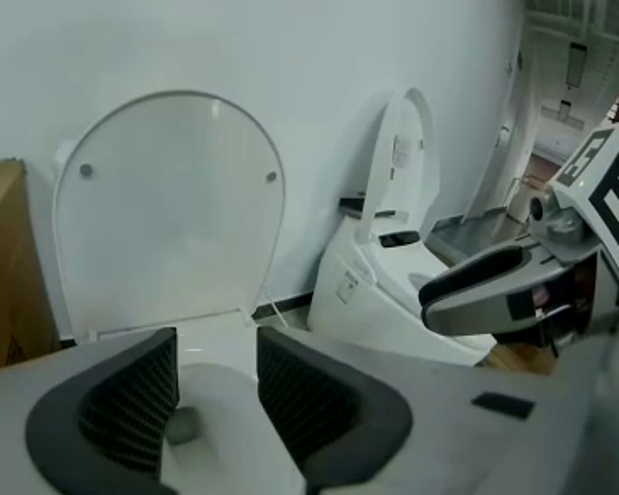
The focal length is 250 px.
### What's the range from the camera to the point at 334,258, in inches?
Around 38.1 inches.

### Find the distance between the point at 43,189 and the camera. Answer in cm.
It's about 31.3 centimetres away.

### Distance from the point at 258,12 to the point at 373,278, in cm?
Estimated: 78.8 centimetres.

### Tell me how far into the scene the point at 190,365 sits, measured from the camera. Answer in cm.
The point at 190,365 sits about 39.4 centimetres away.

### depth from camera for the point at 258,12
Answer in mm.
That's 421 millimetres.

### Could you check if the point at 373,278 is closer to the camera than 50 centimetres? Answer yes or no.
No.

